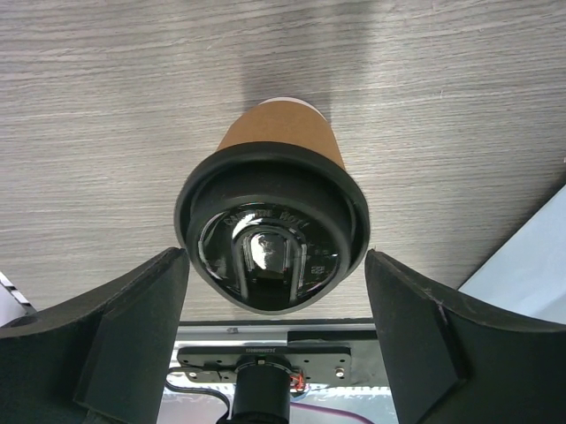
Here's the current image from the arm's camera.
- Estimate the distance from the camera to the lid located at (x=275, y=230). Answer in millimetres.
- 129 millimetres.
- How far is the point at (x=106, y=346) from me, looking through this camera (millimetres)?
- 79 millimetres.
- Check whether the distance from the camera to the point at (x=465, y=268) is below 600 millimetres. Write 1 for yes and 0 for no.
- 1
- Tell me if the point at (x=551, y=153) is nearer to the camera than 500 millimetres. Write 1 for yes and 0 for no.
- 1
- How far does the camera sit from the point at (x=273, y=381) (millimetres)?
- 372 millimetres.
